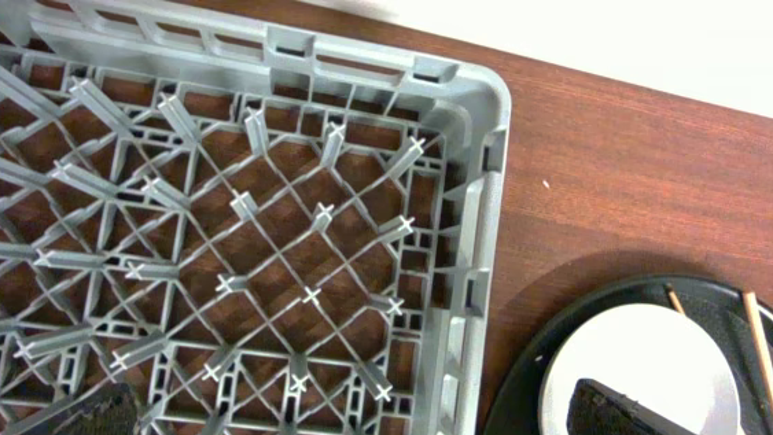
Can you tell me the distance from the gripper's fingers to the pale plate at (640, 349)?
0.39 meters
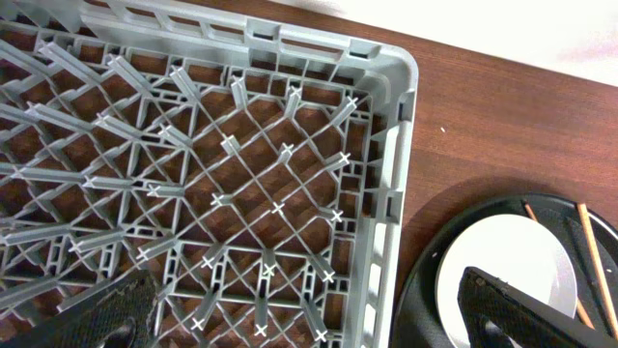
Can you tell me the distance from the gripper's fingers to the pale plate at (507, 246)?
0.39 meters
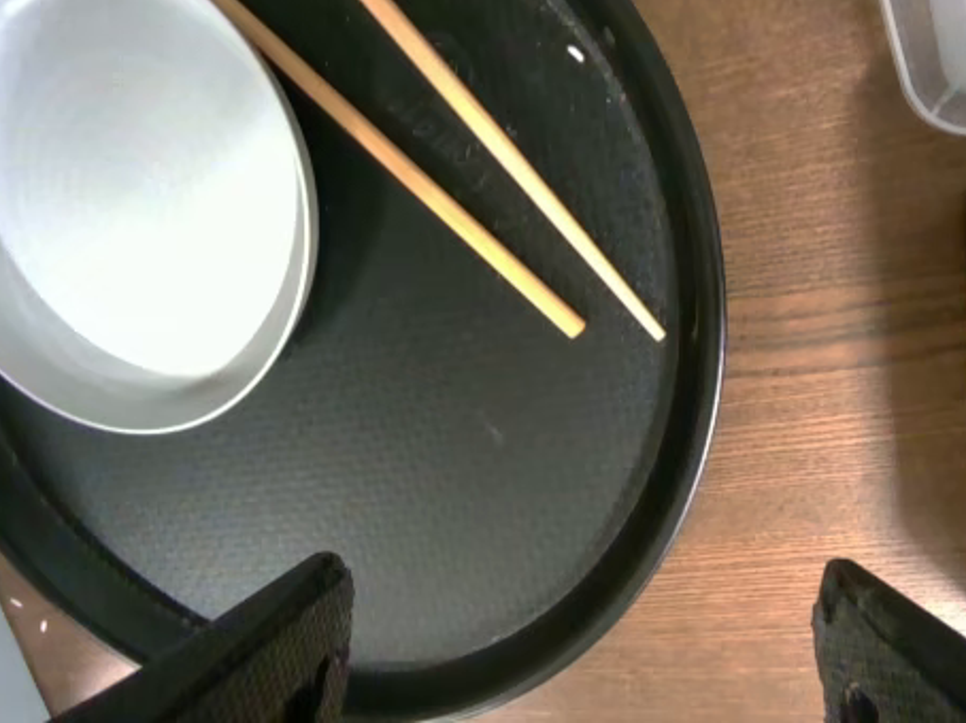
Can you tell me the distance from the gripper's fingers to the black tray at (469, 449)?
0.18 meters
